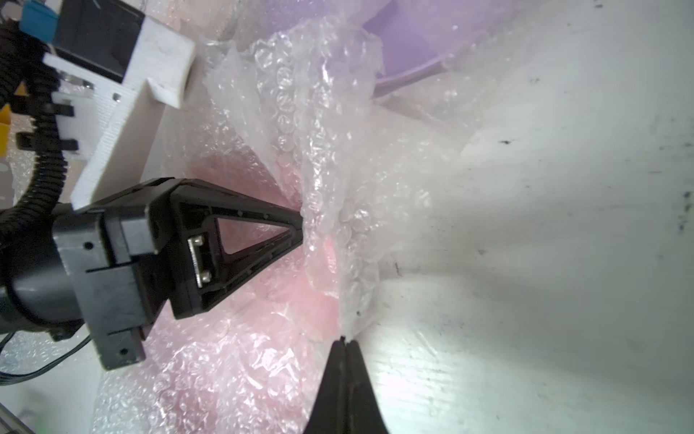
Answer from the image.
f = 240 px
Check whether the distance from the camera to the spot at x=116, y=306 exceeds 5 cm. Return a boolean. True
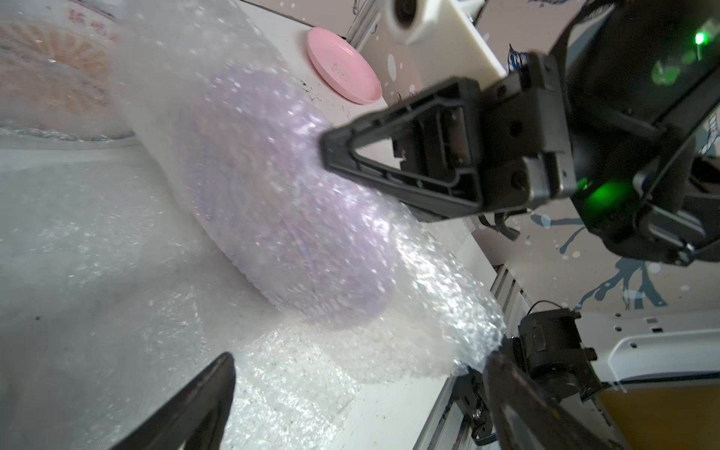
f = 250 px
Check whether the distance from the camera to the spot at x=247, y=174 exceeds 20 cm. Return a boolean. False
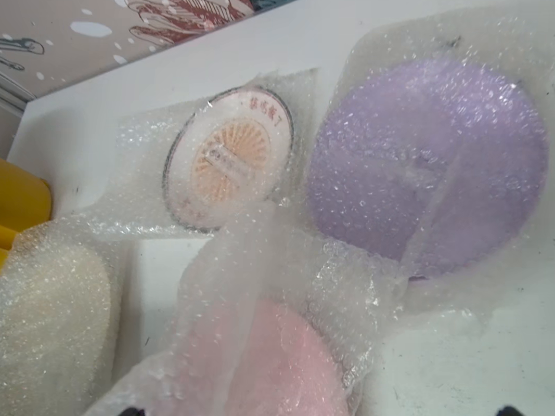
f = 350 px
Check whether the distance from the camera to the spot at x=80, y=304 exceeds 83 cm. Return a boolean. False
